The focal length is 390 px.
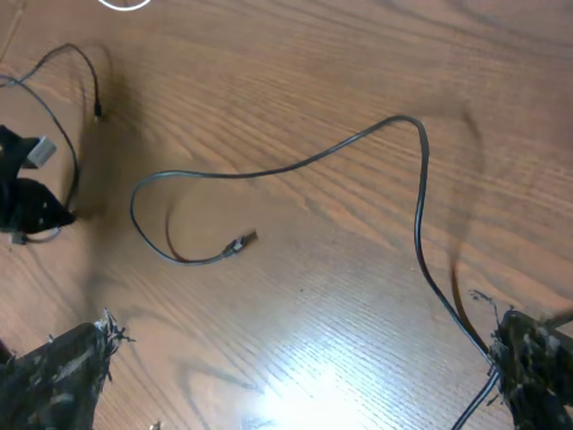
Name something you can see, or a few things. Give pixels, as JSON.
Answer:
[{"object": "long cable", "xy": [269, 174]}]

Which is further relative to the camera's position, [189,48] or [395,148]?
[189,48]

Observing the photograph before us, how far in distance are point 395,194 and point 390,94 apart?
0.10 metres

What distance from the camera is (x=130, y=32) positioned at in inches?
22.92

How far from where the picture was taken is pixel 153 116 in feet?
1.72

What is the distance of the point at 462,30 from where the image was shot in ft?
1.15

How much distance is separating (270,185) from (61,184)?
0.37 m

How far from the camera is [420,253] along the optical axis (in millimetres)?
334

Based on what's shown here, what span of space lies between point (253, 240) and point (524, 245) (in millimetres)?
250

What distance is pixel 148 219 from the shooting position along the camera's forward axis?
495 millimetres

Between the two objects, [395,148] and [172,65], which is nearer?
[395,148]

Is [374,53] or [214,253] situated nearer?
[374,53]

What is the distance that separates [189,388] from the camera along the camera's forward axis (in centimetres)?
42.2

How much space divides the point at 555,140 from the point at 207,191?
1.132 feet

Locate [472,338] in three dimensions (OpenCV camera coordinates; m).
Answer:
(0.146, 0.097, 0.302)

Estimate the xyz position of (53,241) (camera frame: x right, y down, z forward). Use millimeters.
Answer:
(-350, 40, 581)

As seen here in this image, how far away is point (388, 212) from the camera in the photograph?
35.3 centimetres

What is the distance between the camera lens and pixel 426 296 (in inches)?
12.84
